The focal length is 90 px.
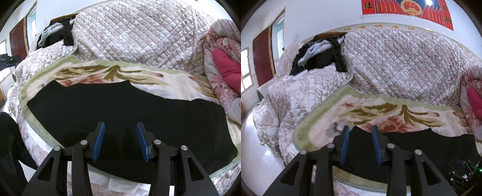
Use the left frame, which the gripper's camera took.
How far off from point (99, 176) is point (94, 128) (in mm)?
90

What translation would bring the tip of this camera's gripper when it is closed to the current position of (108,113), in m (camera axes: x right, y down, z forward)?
(-0.026, -0.011, 0.065)

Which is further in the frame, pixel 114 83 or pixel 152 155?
pixel 114 83

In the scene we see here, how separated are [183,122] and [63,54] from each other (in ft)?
2.285

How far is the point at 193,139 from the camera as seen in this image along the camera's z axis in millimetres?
116

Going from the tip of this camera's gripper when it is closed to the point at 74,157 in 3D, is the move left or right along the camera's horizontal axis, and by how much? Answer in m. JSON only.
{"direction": "left", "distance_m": 0.036}

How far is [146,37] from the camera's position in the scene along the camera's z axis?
400 millimetres

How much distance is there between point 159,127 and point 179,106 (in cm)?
7.9

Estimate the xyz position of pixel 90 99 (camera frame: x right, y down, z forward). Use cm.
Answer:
(-7.6, -0.4, 23.0)

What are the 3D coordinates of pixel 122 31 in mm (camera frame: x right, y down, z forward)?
(18, -412, 435)

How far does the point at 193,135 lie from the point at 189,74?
13.98 inches

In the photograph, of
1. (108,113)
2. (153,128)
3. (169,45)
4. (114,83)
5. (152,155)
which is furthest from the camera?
(169,45)

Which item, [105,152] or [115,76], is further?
[115,76]

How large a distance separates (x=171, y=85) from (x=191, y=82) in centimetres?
9.9

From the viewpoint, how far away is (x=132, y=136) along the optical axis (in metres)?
0.149

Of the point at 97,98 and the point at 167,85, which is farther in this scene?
the point at 167,85

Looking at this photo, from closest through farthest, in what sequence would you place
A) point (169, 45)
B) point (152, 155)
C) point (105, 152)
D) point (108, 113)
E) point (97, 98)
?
point (152, 155) < point (105, 152) < point (108, 113) < point (97, 98) < point (169, 45)

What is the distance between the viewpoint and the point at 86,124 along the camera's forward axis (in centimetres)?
17.3

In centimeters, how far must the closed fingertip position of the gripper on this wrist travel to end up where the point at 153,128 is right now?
6.6

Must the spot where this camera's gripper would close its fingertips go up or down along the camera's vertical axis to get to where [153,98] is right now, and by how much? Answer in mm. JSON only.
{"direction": "up", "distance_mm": 44}

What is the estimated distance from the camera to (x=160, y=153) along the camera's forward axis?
6.0cm

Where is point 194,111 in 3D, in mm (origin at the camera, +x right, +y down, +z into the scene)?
(167, 24, 157)

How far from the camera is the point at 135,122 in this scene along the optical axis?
6.71 inches

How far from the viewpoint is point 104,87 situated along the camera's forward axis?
0.268 metres

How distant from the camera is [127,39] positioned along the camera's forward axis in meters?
0.445

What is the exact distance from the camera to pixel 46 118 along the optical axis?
0.575ft

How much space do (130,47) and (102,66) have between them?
19.4 centimetres
